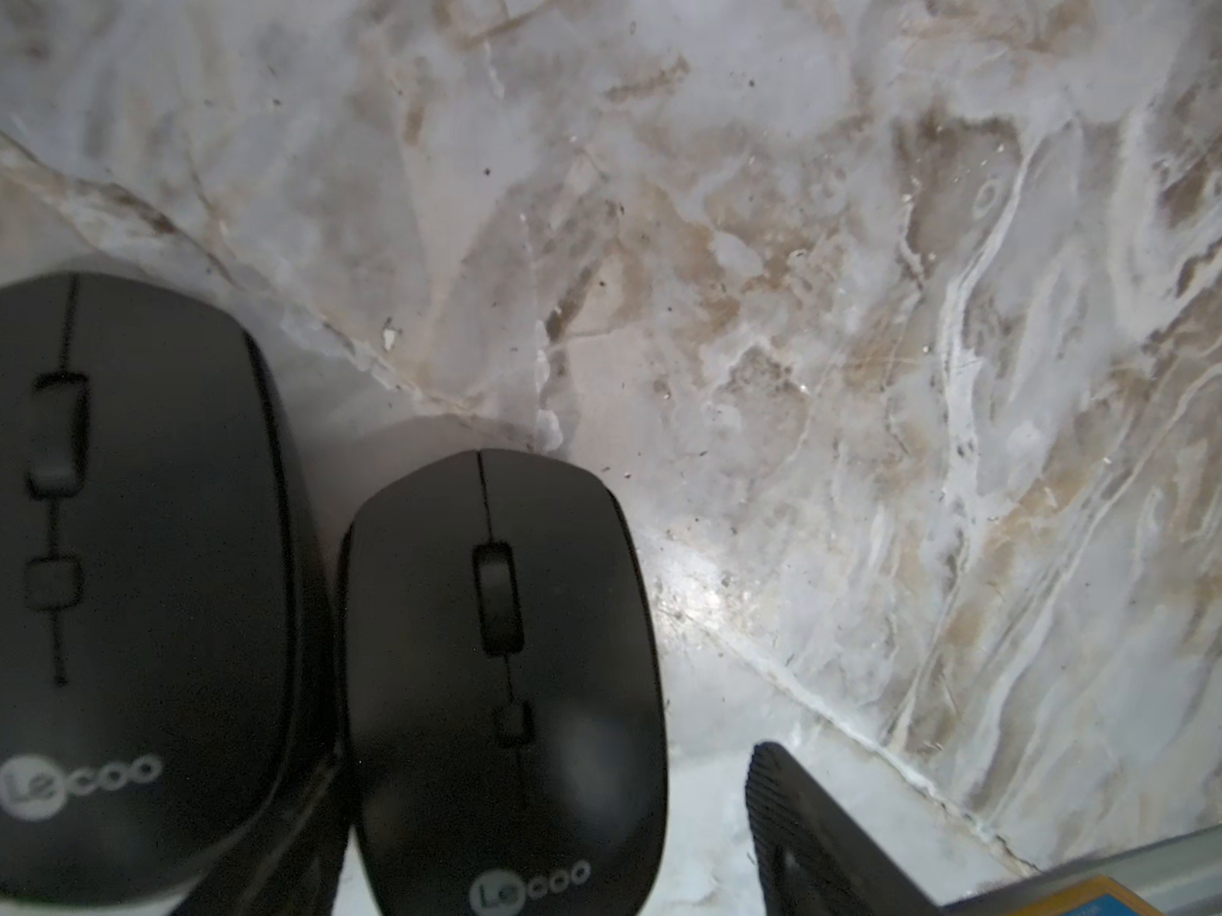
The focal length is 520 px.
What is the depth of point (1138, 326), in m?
0.132
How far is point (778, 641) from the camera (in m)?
0.123
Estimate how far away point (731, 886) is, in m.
0.130
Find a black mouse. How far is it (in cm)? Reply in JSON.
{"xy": [498, 646], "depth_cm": 8.8}
